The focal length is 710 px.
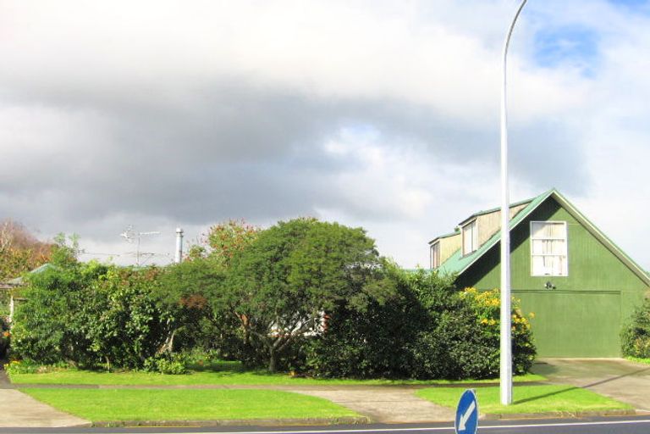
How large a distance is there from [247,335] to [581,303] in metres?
13.8

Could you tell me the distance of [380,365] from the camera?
22.2 meters

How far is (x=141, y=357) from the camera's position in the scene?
22531 mm

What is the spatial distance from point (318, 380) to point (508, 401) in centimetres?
717

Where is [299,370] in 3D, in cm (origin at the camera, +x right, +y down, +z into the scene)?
(-82, 487, 2262)

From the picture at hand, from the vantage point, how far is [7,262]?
52.3 m

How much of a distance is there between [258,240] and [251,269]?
42.7 inches

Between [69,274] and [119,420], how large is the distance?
10394mm

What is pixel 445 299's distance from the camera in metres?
22.7

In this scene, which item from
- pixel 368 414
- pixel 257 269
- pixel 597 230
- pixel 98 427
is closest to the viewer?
pixel 98 427

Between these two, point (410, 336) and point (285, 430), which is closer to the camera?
point (285, 430)

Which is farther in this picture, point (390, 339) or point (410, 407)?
point (390, 339)

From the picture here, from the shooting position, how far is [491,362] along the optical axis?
22.2m

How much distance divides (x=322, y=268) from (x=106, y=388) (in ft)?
21.6

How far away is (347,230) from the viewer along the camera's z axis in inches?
814

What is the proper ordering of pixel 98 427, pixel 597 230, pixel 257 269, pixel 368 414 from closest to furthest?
pixel 98 427 → pixel 368 414 → pixel 257 269 → pixel 597 230

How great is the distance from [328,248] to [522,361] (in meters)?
7.73

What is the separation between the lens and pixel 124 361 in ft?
74.1

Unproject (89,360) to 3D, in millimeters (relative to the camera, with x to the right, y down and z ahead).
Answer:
(-7465, 4543, 22484)

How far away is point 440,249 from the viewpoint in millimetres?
38219

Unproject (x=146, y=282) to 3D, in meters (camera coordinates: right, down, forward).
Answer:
(-5.69, 2.10, 22.69)

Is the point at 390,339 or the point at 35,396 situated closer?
the point at 35,396

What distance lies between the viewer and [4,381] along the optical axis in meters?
19.8
